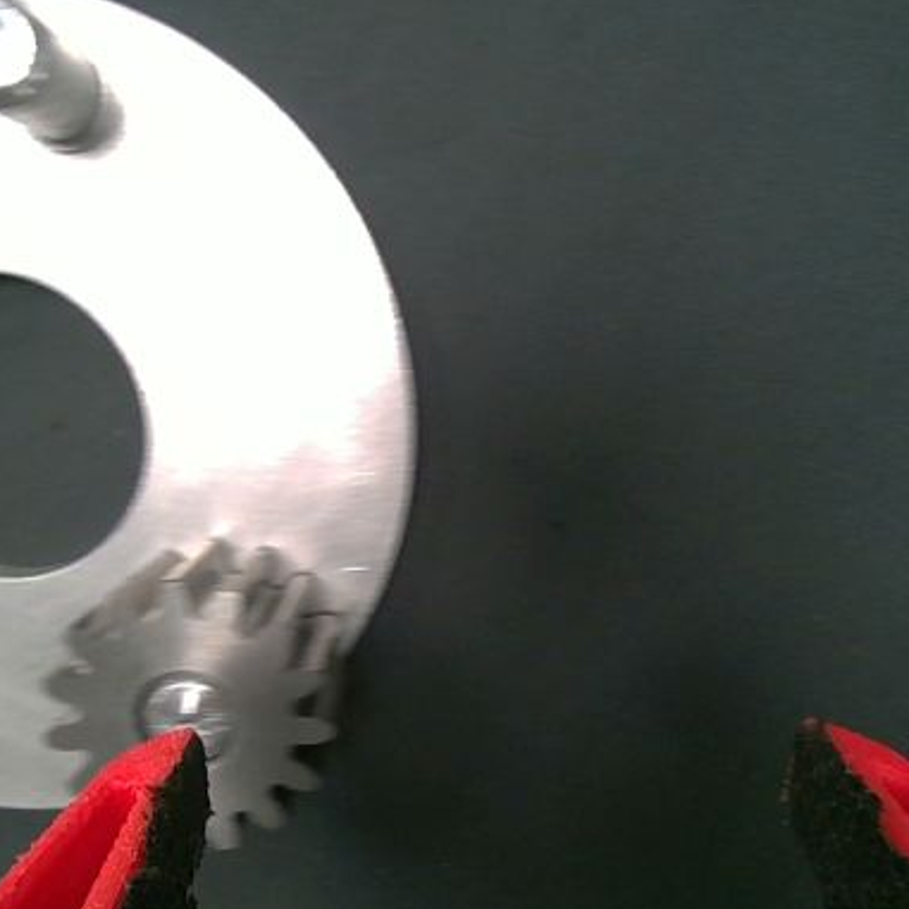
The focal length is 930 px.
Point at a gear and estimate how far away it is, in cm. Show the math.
Pixel: (208, 647)
Opposite edges: (80, 623), (329, 739)
Size in pixels = sqrt((329 - 80)^2 + (739 - 623)^2) = 275 px
True size: about 4.1 cm
Depth = focal length * true size / size in pixels = 930 * 4.1 / 275 = 13.9 cm
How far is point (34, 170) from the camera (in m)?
0.14
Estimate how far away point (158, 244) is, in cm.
14.3
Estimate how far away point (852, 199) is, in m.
0.15
